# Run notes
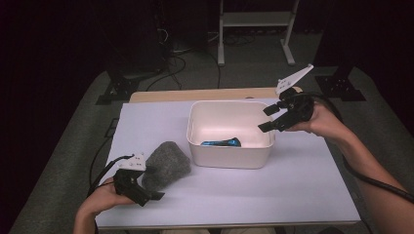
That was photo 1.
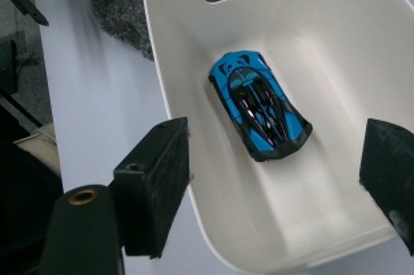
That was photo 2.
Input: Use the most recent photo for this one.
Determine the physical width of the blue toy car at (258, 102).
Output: Approximately 6.3 cm
